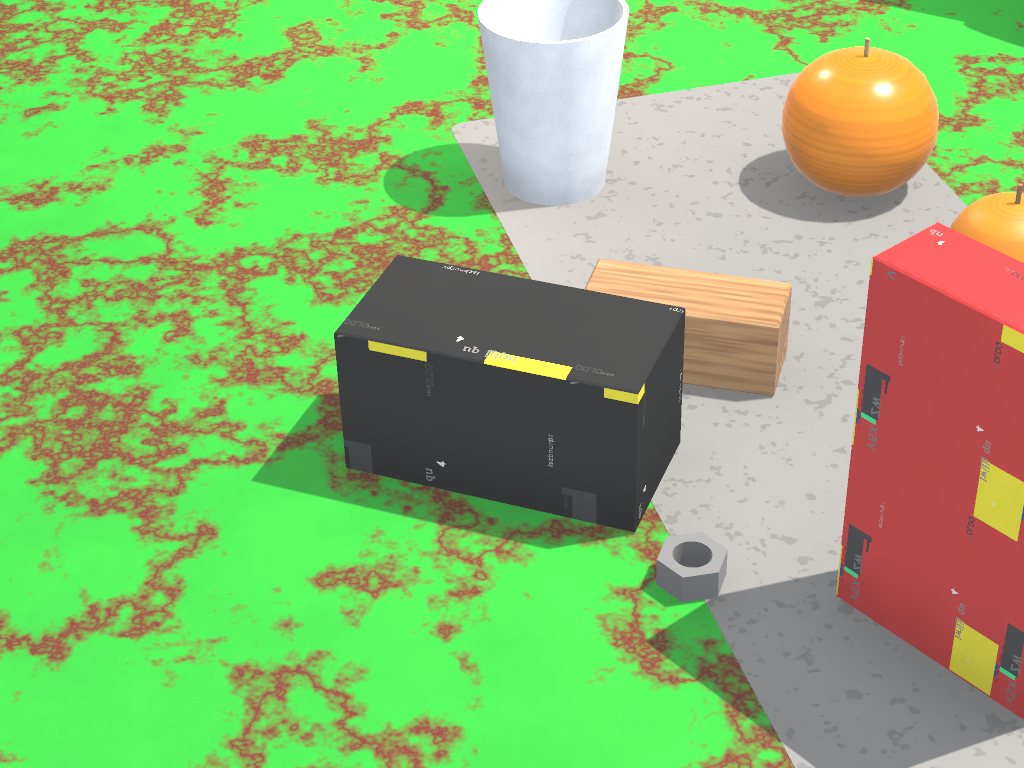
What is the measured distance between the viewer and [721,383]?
868 millimetres

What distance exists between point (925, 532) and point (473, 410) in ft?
0.641

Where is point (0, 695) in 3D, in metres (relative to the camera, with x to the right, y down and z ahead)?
(-0.196, 0.120, 0.718)

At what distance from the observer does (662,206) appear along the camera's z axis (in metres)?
1.010

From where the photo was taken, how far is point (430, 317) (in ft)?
2.602

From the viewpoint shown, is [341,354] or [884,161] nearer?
[341,354]

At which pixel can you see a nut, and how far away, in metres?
[687,557], 0.767 metres

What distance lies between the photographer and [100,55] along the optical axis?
117.9 centimetres

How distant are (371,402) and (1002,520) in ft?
0.901

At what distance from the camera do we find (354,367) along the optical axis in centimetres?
79.3

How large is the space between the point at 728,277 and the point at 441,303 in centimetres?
15.2

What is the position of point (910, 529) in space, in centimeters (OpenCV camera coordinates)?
(14.9, 5.5, 70.2)

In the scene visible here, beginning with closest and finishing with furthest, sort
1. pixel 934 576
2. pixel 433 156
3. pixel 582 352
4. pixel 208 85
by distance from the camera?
1. pixel 934 576
2. pixel 582 352
3. pixel 433 156
4. pixel 208 85

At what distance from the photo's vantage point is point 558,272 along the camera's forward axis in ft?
3.142

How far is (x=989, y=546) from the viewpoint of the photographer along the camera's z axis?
0.672m

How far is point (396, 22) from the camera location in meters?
1.210

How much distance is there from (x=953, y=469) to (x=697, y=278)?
0.231 metres

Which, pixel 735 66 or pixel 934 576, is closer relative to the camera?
pixel 934 576
